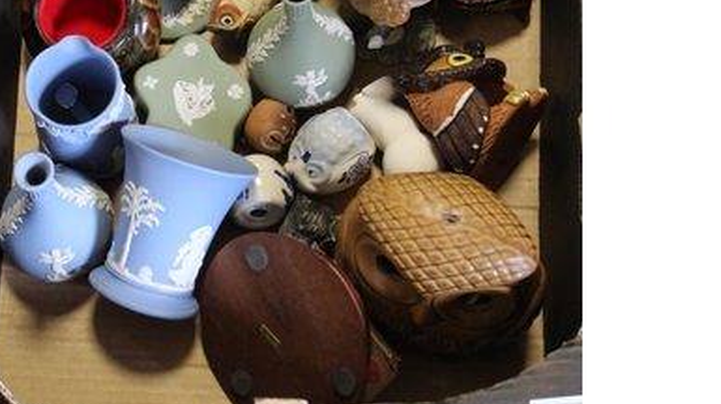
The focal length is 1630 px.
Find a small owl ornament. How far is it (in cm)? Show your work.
Location: (472, 111)
Endpoints: (424, 57), (517, 163)
Apparent span = sqrt((517 - 424)^2 + (163 - 57)^2) = 141 px
Actual span ≈ 10.4 cm
Distance from the camera = focal length * actual span / apparent span = 1630 * 10.4 / 141 = 120.2 cm
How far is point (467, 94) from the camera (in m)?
1.178
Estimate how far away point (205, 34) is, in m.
1.290
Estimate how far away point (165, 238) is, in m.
1.130
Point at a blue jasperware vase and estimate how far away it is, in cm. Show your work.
Location: (167, 219)
Endpoints: (137, 311), (195, 137)
Apparent span = sqrt((195 - 137)^2 + (311 - 137)^2) = 183 px
Actual span ≈ 12.8 cm
Distance from the camera = focal length * actual span / apparent span = 1630 * 12.8 / 183 = 114.0 cm
